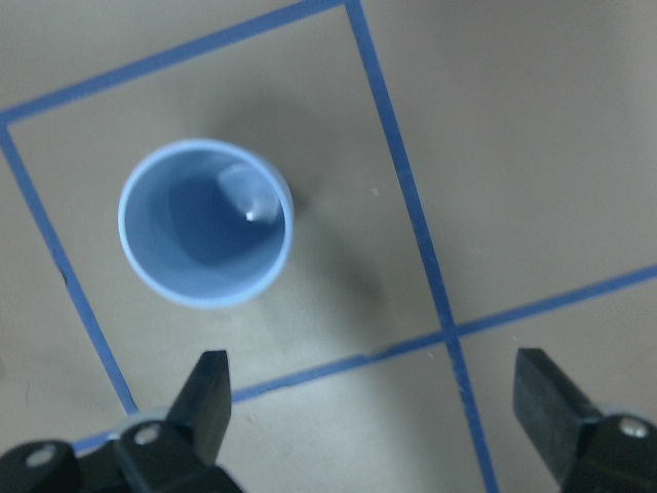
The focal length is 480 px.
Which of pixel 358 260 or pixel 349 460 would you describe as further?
pixel 349 460

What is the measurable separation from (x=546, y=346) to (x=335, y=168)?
7.74 inches

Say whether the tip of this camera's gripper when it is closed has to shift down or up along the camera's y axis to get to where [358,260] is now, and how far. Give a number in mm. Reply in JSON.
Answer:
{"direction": "up", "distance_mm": 28}

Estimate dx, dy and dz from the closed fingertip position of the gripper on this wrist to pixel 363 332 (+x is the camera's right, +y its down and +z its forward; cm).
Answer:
(0.8, 2.3, 18.1)

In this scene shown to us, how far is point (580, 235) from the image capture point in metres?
0.32

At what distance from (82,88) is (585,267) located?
0.35m

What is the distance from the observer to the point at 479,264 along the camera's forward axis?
0.33 metres

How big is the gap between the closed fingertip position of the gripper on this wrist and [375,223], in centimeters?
17.2

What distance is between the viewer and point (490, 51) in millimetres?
297

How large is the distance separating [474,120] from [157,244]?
0.675 feet

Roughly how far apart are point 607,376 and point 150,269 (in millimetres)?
321

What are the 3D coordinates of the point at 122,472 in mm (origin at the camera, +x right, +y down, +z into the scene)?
(-41, 44, 92)

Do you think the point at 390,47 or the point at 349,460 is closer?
the point at 390,47

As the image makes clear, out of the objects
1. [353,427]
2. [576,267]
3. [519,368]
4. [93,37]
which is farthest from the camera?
[353,427]

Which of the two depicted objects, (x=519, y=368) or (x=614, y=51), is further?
(x=614, y=51)

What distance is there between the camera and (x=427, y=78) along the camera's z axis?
30.1 centimetres

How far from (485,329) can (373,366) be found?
8.4 centimetres

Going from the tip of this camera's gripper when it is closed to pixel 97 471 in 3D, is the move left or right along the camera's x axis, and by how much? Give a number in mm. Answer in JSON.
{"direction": "left", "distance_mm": 60}

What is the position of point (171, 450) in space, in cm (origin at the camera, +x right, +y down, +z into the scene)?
(-3.3, 4.1, 9.5)

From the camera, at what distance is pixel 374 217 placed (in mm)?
321

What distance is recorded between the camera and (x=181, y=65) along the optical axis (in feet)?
0.98

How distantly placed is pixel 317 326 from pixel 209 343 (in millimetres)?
78

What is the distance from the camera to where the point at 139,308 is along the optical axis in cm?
33.5

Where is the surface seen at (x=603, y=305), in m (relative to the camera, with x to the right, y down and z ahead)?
(0.187, 0.043, 0.336)

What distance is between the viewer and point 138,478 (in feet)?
0.28

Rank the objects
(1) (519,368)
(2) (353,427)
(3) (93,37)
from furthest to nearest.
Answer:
(2) (353,427)
(3) (93,37)
(1) (519,368)

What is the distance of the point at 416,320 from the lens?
33.8cm
